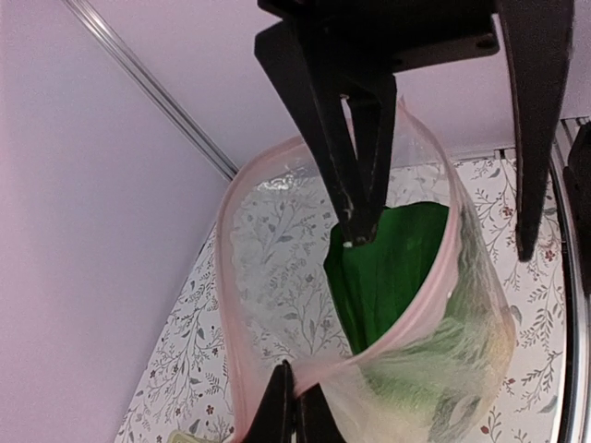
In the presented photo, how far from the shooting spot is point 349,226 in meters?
0.100

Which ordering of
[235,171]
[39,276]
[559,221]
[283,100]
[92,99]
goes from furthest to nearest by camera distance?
[235,171]
[92,99]
[39,276]
[559,221]
[283,100]

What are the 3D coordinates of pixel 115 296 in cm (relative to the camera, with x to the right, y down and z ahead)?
(-36.3, 16.3, 56.3)

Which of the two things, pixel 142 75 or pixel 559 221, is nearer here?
pixel 559 221

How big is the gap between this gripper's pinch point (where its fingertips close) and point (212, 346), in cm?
48.6

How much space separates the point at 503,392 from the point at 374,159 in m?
0.325

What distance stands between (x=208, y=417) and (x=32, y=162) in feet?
1.799

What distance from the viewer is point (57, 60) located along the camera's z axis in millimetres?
464

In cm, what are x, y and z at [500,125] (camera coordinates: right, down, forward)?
(36.7, -16.2, 45.9)

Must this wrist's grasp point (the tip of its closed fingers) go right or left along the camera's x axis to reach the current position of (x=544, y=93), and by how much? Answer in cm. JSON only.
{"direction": "right", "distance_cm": 5.5}

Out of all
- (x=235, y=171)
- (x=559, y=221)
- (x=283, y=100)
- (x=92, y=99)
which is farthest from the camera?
(x=235, y=171)

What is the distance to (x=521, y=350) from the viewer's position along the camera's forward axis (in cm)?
27.0

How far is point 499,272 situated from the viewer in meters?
0.339

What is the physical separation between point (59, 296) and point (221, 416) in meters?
0.368

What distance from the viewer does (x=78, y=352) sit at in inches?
18.93

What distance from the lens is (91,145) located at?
540 millimetres

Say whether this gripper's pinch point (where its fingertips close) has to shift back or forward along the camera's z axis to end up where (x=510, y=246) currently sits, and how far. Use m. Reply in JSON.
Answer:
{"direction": "forward", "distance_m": 0.254}

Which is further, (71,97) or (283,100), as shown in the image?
(71,97)

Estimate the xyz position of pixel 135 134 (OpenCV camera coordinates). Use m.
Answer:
(-0.349, -0.184, 0.622)

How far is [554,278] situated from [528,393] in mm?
143

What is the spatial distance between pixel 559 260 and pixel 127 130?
800 mm

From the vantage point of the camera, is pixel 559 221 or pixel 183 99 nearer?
pixel 559 221

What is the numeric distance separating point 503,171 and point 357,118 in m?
0.426

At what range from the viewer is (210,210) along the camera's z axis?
78.2 cm

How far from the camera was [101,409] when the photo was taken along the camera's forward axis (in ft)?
1.607

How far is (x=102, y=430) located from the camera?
1.570 feet

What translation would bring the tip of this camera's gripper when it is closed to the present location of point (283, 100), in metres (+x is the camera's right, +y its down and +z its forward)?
(-0.003, -0.089, 0.003)
